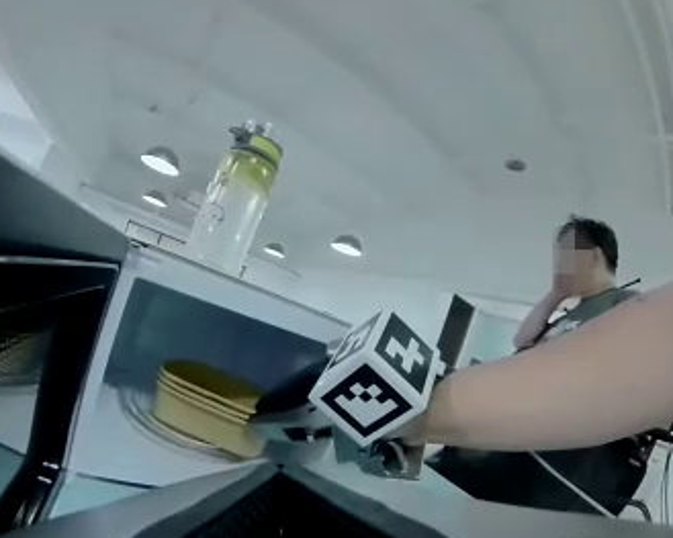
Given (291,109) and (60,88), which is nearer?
(60,88)

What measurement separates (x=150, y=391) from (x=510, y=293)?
15.644 feet

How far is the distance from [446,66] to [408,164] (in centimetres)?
162.4

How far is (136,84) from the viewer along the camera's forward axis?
3369 millimetres

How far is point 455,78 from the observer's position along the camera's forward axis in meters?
2.85

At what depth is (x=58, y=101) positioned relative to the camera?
97.93 inches

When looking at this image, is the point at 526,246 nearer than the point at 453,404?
No

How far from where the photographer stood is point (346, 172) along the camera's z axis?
15.746ft

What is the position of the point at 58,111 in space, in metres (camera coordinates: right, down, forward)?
(-3.152, -2.038, 2.626)

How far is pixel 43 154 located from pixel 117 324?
5163 mm

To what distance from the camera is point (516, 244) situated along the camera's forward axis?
432.8 cm

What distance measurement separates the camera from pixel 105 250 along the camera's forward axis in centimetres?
17.3

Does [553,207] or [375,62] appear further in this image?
[553,207]

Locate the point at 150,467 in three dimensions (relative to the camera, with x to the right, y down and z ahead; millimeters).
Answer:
(-191, 209, 245)

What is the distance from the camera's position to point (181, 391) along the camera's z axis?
31.1 cm

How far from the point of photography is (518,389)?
0.704 ft

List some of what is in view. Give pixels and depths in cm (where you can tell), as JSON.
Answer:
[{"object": "yellow container", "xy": [197, 408], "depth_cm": 31.2}, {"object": "person", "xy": [577, 277]}]

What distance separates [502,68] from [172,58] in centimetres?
344.8
